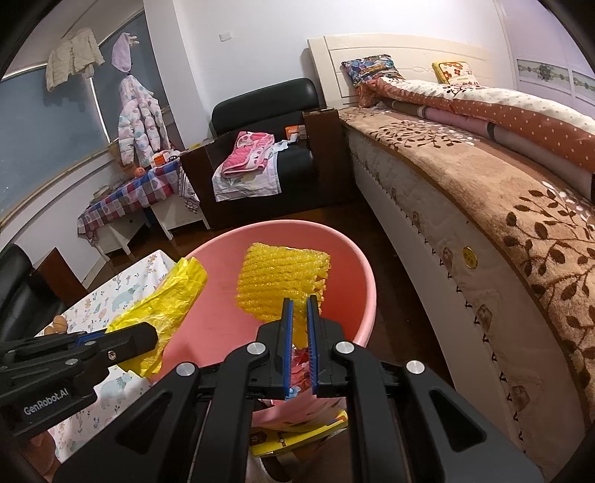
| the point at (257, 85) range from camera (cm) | 146.0 |
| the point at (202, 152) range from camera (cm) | 109.8 |
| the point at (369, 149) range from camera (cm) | 78.6 |
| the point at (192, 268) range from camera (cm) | 15.2 |
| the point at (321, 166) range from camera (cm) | 114.8 |
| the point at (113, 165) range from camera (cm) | 173.9 |
